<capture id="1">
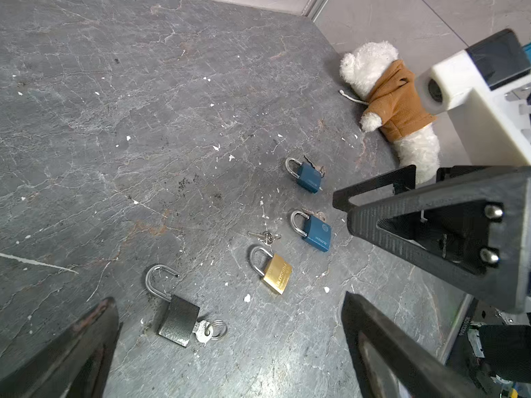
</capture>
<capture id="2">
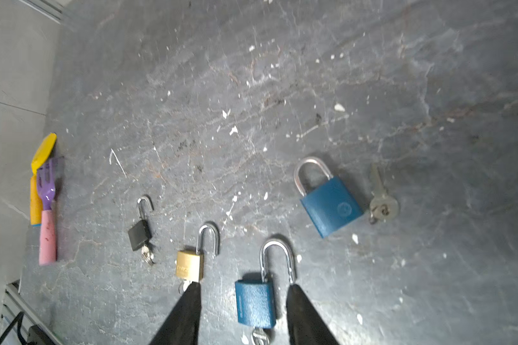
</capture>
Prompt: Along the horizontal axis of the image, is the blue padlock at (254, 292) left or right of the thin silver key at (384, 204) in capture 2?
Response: Left

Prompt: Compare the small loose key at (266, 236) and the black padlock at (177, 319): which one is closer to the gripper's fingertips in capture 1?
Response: The black padlock

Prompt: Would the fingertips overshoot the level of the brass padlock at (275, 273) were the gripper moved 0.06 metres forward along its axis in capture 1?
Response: No

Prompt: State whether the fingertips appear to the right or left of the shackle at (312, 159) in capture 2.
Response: Left

